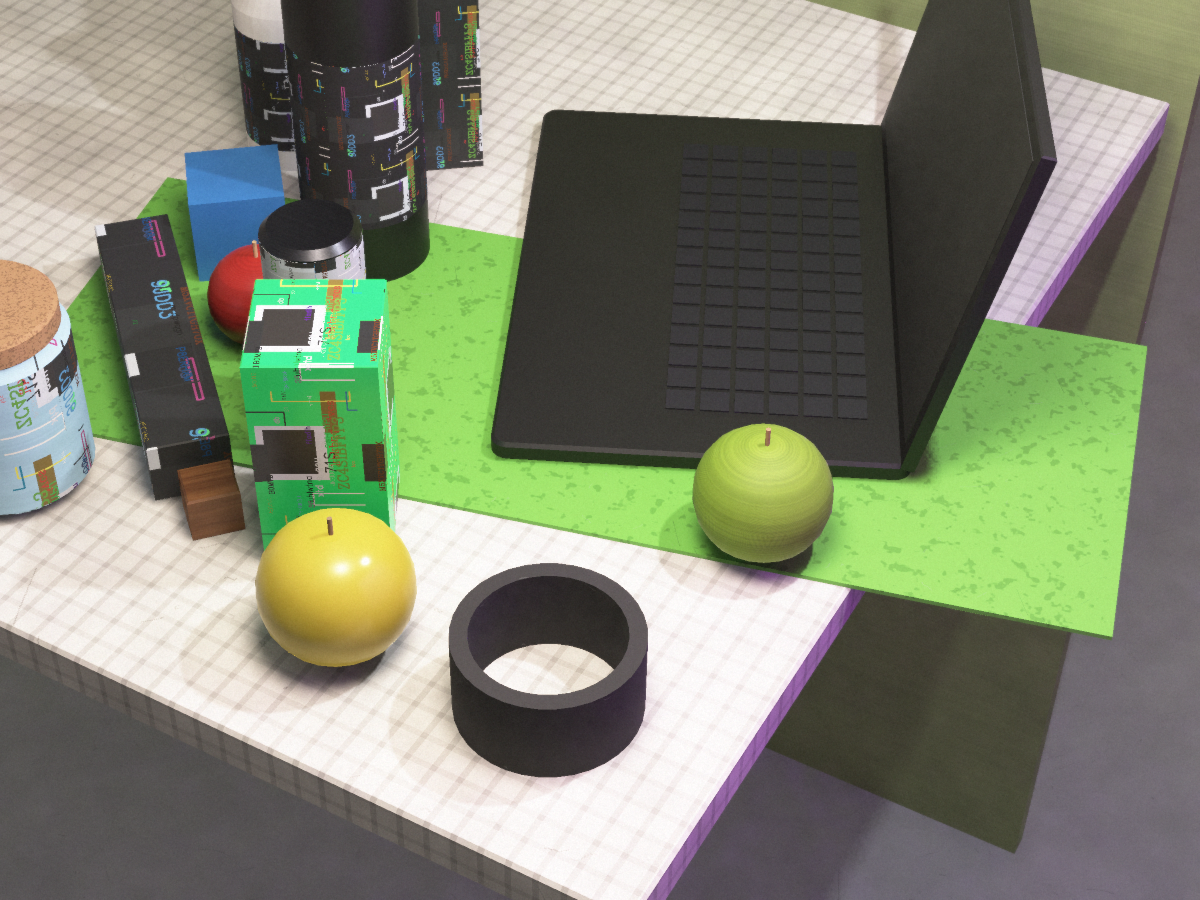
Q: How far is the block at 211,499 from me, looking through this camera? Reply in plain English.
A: In camera coordinates, the block at 211,499 has a depth of 106 centimetres.
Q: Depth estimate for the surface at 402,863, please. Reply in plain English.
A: Seen from the camera, the surface at 402,863 lies at a depth of 198 centimetres.
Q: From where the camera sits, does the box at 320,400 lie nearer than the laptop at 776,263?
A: Yes.
